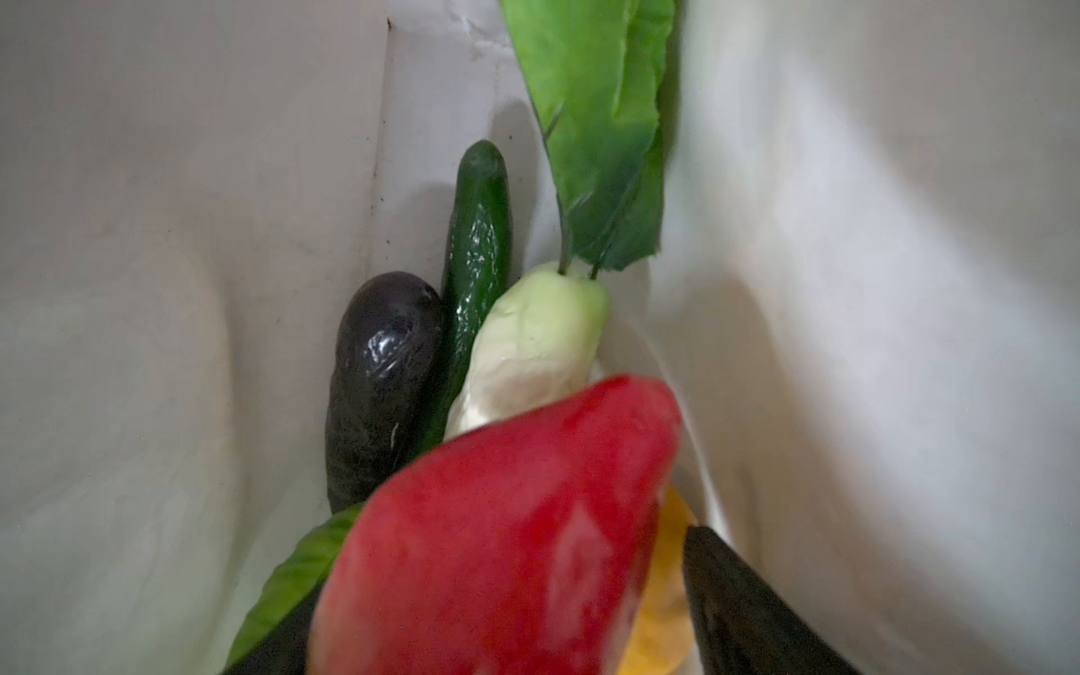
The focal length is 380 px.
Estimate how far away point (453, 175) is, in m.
0.17
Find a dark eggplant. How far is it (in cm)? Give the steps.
Location: (391, 322)
Endpoints: (331, 383), (417, 404)
Apparent span = √((417 − 331)² + (404 − 383)²) = 89 px
Actual span ≈ 3.6 cm
Distance = focal length × actual span ÷ apparent span = 380 × 3.6 ÷ 89 = 15.4 cm
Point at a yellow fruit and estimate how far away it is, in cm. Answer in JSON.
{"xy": [661, 636], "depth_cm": 9.6}
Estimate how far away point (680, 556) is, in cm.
9.7
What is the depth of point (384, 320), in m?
0.15
